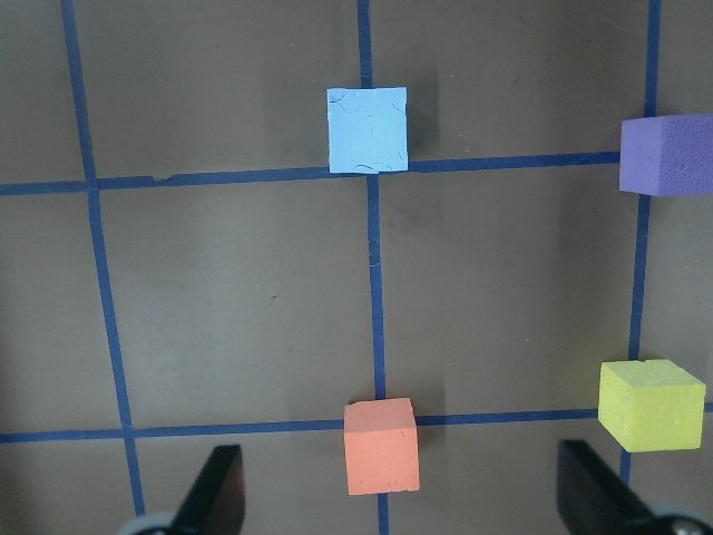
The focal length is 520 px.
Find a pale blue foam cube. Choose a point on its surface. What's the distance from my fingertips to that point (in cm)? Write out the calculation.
Where the fingertips would meet: at (396, 454), depth ≈ 16.0 cm
Pale blue foam cube: at (368, 117), depth ≈ 38.1 cm
Forward = object depth − fingertip depth = 38.1 − 16.0 = 22.1 cm
Right of the fingertips ≈ -0.5 cm
Down from the fingertips ≈ -16.8 cm
Straight-line distance = √(forward² + right² + down²) = √(22.1² + (-0.5)² + (-16.8)²) = 27.8 cm
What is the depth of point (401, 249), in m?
0.46
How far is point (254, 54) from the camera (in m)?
0.43
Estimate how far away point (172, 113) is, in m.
0.44
